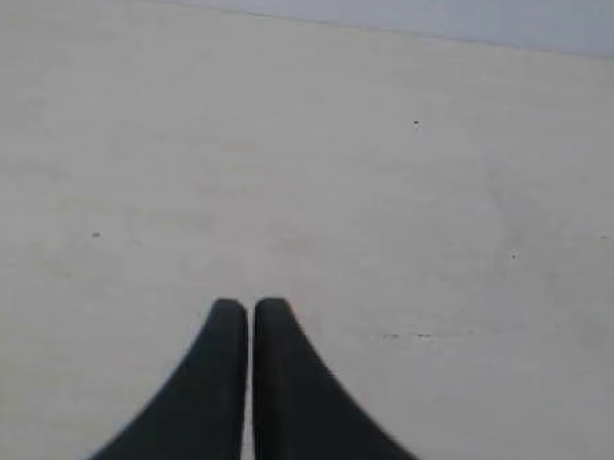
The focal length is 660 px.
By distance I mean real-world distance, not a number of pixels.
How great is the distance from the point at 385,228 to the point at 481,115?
181 millimetres

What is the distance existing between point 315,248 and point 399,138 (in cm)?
14.9

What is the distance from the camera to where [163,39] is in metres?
0.586

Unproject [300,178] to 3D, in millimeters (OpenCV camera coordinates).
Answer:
(-4, -35, 444)

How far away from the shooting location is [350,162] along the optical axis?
46.6cm

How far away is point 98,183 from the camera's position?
0.417 meters

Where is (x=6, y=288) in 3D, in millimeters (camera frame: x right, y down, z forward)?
(-158, 31, 341)

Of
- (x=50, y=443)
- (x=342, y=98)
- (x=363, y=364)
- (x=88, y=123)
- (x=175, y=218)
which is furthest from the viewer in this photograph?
(x=342, y=98)

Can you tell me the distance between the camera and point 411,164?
47.2 centimetres

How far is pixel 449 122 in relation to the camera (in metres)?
0.524

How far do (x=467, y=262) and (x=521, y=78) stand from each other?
272mm

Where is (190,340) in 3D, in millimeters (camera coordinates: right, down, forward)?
(-58, 55, 329)

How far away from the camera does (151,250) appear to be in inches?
14.78

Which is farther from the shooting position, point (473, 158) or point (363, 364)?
point (473, 158)

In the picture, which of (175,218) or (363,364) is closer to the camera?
(363,364)

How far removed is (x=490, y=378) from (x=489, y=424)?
1.05 inches

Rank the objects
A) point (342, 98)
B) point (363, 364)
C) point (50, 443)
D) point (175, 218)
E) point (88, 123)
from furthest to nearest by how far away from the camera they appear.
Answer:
1. point (342, 98)
2. point (88, 123)
3. point (175, 218)
4. point (363, 364)
5. point (50, 443)

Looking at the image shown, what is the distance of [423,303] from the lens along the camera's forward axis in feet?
1.211

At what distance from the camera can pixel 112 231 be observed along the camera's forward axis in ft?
1.257

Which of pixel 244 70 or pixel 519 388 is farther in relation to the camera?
pixel 244 70

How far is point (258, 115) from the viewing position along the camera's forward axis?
50.2 centimetres

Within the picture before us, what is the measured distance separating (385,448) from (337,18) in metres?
0.617

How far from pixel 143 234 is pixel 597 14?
1.571 feet
